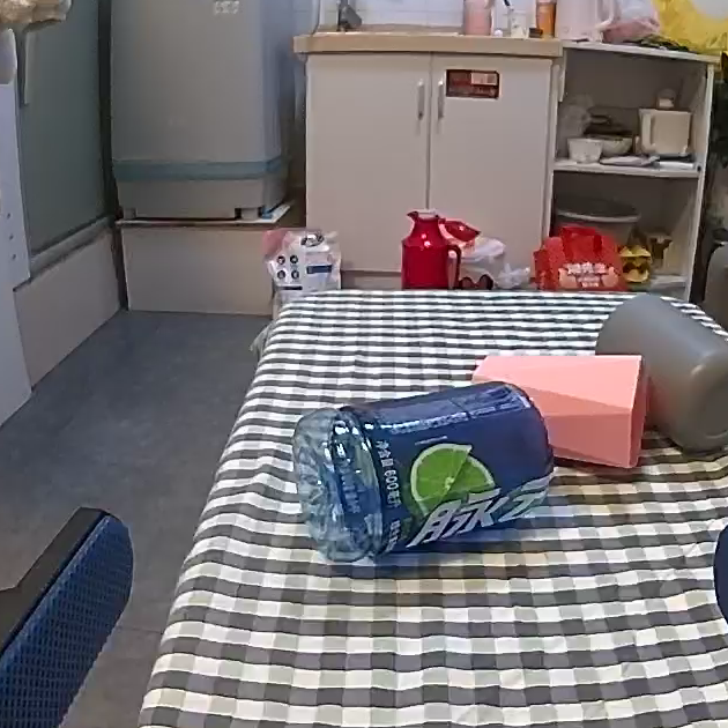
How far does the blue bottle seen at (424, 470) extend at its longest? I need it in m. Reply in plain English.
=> Approximately 0.116 m.
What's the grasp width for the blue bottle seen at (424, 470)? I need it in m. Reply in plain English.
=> Roughly 0.070 m.
